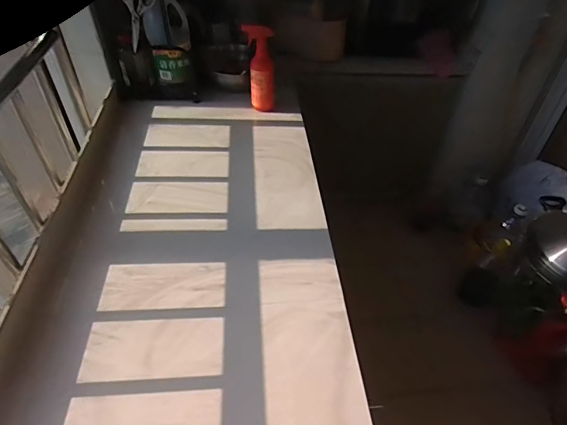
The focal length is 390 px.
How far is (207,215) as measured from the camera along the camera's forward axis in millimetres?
903

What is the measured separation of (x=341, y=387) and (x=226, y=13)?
4.562ft

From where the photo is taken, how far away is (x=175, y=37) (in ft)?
3.959

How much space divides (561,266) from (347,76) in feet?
3.659

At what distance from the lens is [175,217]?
89.1cm

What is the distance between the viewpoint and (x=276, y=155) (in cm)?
106.1

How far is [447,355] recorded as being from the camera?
155.3 cm

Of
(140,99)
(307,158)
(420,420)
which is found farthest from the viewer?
(420,420)

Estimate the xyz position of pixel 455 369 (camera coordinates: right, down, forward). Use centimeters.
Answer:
(70.7, 64.7, 154.2)

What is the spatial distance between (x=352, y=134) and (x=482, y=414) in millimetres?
1334

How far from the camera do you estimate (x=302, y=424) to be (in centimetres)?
55.4

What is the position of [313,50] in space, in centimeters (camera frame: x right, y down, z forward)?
(12.5, -66.7, 165.8)

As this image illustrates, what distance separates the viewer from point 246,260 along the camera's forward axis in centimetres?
106.2

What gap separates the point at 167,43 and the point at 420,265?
1380 mm

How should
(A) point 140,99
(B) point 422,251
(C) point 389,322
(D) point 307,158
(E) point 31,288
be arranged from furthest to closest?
(B) point 422,251, (C) point 389,322, (A) point 140,99, (D) point 307,158, (E) point 31,288

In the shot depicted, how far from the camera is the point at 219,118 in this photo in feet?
4.057

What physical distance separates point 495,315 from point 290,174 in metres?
1.224

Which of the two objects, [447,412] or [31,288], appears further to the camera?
[447,412]

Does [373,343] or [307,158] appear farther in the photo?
[373,343]

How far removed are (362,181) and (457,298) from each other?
73.7cm

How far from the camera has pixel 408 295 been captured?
176.5cm

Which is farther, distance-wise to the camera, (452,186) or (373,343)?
(452,186)

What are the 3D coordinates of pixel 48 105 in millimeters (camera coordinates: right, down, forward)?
(-535, -243, 963)
